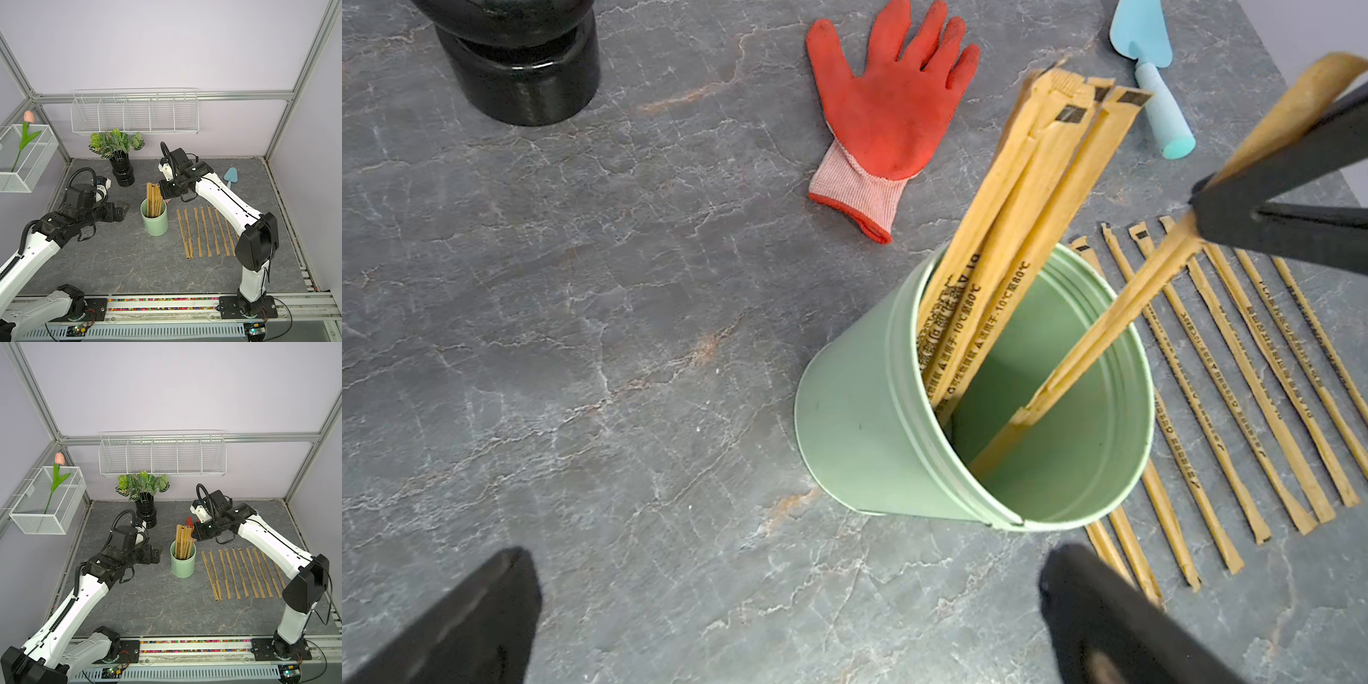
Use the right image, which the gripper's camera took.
In the left-right direction, how far is the green cup @ [867, 418] from the fingers? (in mm) Leave out the unit. Count right as positive.
+36
Would the green cup @ [867, 418] remain out ahead of the end effector after it moves 200 mm forward?
No
